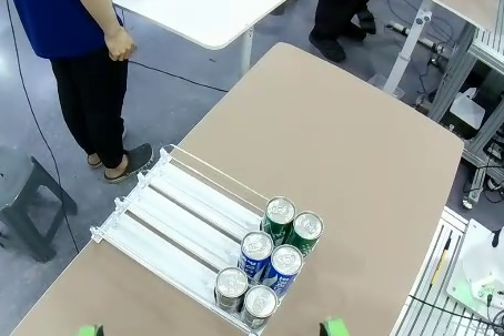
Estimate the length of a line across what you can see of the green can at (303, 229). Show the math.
True size ≈ 4.8 cm
Edges: (293, 223), (317, 239)
Size in the image = √((317 - 293)² + (239 - 223)²) = 29 px
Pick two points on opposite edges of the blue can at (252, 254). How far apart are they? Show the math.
True size ≈ 4.6 cm
Edges: (241, 251), (269, 259)
Size in the image = √((269 - 241)² + (259 - 251)²) = 29 px
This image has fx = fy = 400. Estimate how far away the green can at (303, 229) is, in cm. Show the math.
Depth = focal length · true size / size in the image = 400 · 4.8 / 29 = 66.2 cm
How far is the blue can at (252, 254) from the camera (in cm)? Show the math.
Depth = focal length · true size / size in the image = 400 · 4.6 / 29 = 63.4 cm
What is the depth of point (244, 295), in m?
0.623
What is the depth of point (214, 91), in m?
2.140
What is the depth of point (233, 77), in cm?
217.5
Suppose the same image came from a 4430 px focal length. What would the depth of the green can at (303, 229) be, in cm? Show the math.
Depth = focal length · true size / size in the image = 4430 · 4.8 / 29 = 733.2 cm
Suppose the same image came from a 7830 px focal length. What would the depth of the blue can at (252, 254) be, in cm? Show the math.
Depth = focal length · true size / size in the image = 7830 · 4.6 / 29 = 1242.0 cm
